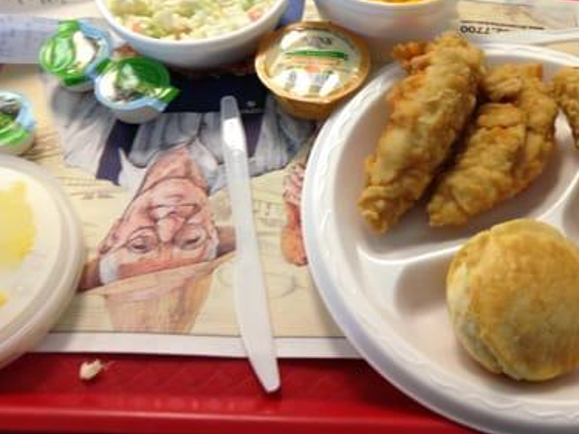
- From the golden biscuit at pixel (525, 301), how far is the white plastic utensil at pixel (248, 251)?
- About 15 centimetres
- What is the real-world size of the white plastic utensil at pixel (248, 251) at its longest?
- About 15 centimetres
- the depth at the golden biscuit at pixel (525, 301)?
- About 45 centimetres
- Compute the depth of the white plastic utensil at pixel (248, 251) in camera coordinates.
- About 51 centimetres
